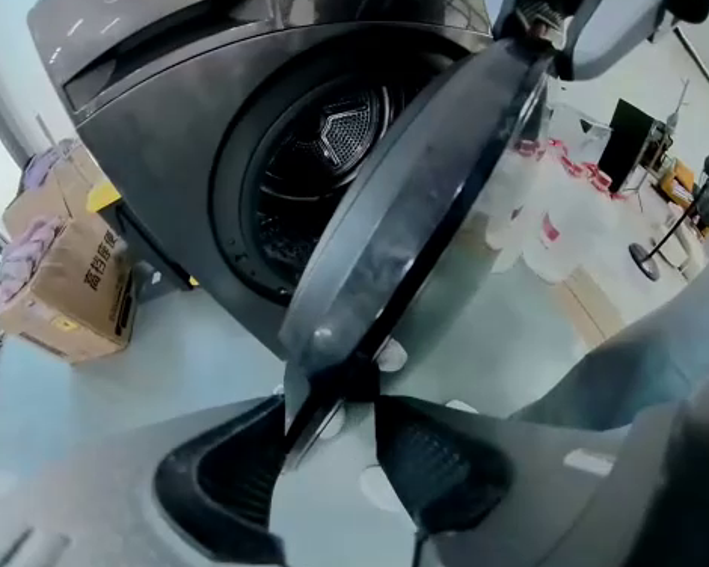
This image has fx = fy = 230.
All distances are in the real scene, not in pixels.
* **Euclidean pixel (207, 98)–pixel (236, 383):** 72 cm
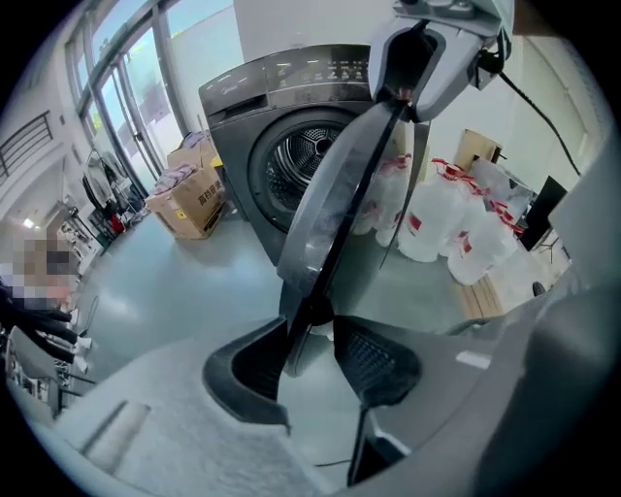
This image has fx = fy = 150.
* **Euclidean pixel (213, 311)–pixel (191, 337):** 19 cm
